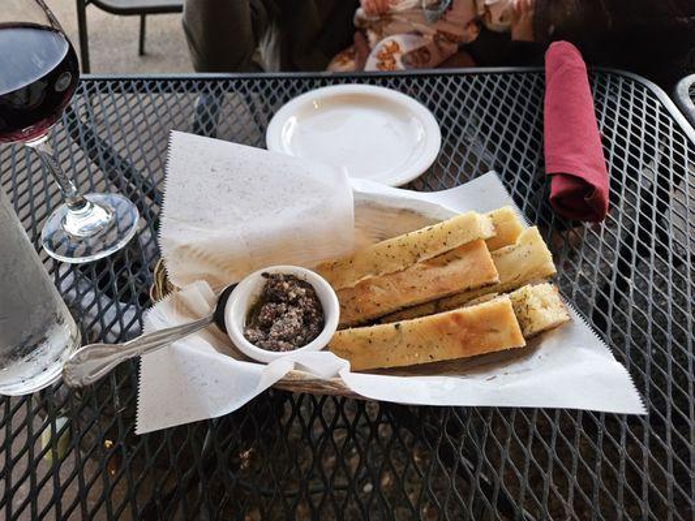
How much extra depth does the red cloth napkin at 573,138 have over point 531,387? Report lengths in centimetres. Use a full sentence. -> The front-to-back separation from point 531,387 back to the red cloth napkin at 573,138 is 20.4 cm.
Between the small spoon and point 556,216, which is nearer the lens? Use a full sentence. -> Checking point 556,216 against the small spoon, the one with less depth is the small spoon.
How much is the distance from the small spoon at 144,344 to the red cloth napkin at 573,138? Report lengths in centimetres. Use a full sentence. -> The straight-line distance between the small spoon at 144,344 and the red cloth napkin at 573,138 is 41.5 cm.
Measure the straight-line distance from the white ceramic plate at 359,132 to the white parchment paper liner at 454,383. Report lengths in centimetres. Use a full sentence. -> Between the white ceramic plate at 359,132 and the white parchment paper liner at 454,383, the distance is 34.8 cm.
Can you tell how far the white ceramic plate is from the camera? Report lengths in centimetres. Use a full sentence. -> From where the picture was taken, the white ceramic plate is about 92.4 cm away.
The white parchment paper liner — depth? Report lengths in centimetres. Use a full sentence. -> The camera sees the white parchment paper liner at a depth of 64.9 cm.
